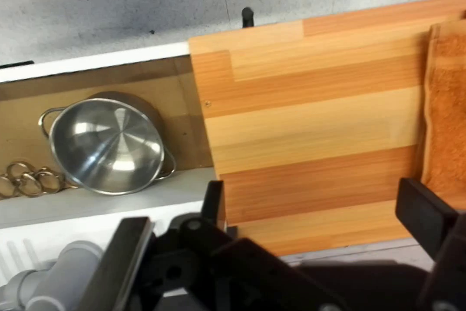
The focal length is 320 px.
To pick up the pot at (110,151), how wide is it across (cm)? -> 12.3
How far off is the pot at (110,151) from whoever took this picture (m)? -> 0.399
